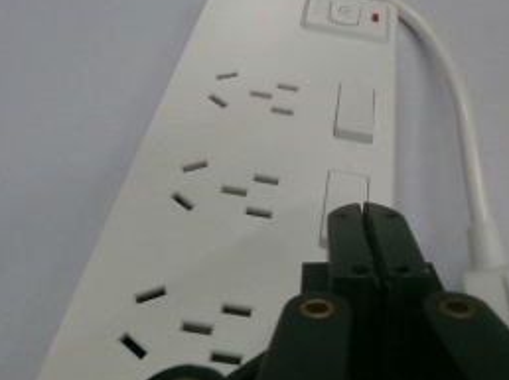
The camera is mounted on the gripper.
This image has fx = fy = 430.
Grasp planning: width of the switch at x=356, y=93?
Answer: around 1.3 centimeters
